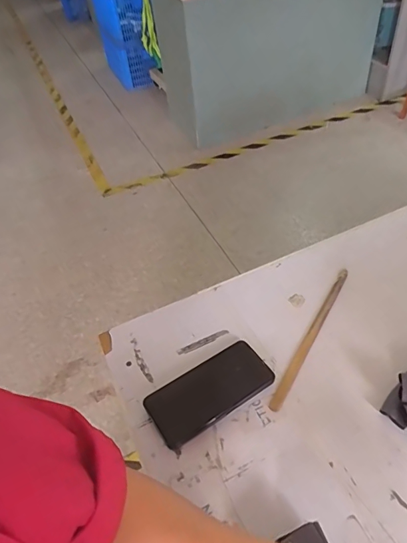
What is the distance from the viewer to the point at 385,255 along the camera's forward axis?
0.697 metres

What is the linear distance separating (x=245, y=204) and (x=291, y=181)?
0.936 feet

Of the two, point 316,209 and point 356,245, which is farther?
point 316,209

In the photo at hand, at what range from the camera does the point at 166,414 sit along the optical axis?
1.757 ft

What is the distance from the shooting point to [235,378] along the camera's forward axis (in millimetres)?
552

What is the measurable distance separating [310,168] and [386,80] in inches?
35.60

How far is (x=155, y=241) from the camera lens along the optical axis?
1980 millimetres

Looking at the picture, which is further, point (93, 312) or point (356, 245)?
point (93, 312)

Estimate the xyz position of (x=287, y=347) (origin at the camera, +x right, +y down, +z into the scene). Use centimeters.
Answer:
(12.2, 11.0, 59.9)

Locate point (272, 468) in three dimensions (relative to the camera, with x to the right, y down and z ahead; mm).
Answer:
(83, 233, 493)

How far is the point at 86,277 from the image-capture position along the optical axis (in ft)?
5.932

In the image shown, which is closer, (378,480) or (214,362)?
(378,480)

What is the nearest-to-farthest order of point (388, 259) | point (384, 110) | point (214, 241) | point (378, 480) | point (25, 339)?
point (378, 480)
point (388, 259)
point (25, 339)
point (214, 241)
point (384, 110)

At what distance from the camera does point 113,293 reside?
1.746m

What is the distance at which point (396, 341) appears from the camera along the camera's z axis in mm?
593

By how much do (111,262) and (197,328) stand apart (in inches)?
50.62

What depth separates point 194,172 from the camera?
2.307 meters

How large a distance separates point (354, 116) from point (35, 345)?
86.20 inches

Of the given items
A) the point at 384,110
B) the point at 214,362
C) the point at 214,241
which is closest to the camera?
the point at 214,362

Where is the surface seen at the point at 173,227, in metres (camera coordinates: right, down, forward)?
(-0.145, -0.217, 2.066)

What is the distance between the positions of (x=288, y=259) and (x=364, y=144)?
183.7 centimetres

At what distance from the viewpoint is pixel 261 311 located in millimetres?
645

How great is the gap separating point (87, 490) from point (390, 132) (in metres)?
2.513
